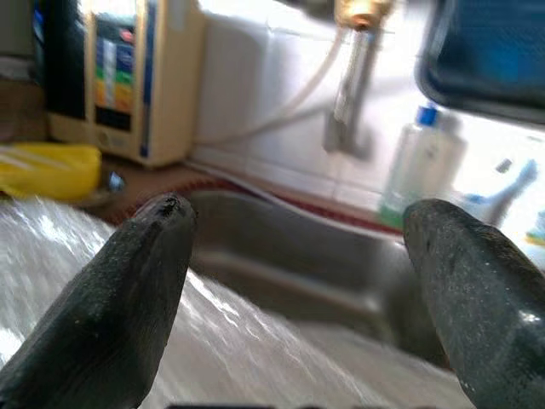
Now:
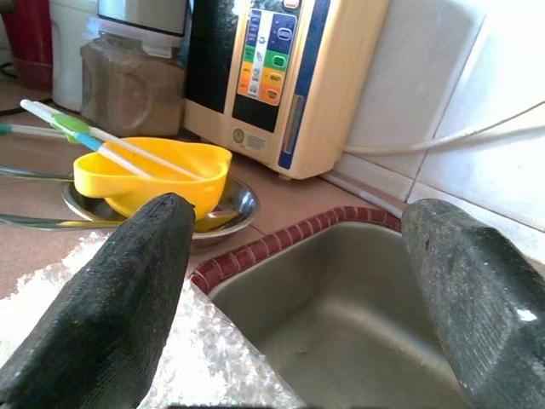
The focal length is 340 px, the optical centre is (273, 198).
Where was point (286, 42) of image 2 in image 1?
[129, 65]
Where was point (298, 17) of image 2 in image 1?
[135, 46]
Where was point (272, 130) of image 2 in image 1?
[129, 131]
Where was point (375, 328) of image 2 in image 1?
[233, 264]
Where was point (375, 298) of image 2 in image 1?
[229, 243]
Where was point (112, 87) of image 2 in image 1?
out of view
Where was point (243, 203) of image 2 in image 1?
[115, 185]
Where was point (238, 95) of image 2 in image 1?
[96, 107]
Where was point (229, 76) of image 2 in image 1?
[85, 92]
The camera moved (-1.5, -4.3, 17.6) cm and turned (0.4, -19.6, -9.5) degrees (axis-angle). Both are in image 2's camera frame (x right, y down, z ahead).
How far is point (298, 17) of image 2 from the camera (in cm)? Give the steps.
In image 1: (135, 46)
Lens distortion: small
With the camera's turn undone = (135, 46) rotated by (-0.4, 19.6, 9.5) degrees = (282, 48)
Parallax in y = 48 - 17 = 31 px
Pixels from centre = 48 - 198 = -150 px
Depth = (focal length * move down - pixels from centre * move ahead) / parallax = (340 * (-4.3) - (-150) * 17.6) / 31 = (-1462 - (-2640)) / 31 = 1178 / 31 = 38.0 cm
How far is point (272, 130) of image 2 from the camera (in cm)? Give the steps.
In image 1: (129, 131)
Lens distortion: small
With the camera's turn undone = (129, 131) rotated by (-0.4, 19.6, 9.5) degrees = (264, 126)
Parallax in x = 264 - 272 = -8 px, too small to triangulate
Depth ≈ 42.5 cm
